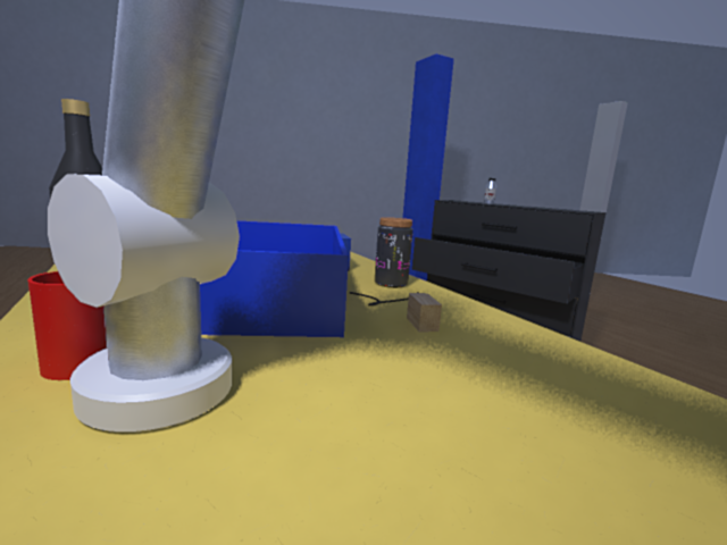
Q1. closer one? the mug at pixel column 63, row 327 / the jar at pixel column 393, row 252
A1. The mug.

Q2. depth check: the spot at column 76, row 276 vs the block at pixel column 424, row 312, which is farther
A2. The block at pixel column 424, row 312.

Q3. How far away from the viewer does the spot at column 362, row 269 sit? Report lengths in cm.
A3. Around 102.5 cm.

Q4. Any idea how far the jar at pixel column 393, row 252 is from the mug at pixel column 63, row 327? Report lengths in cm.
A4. Around 58.1 cm.

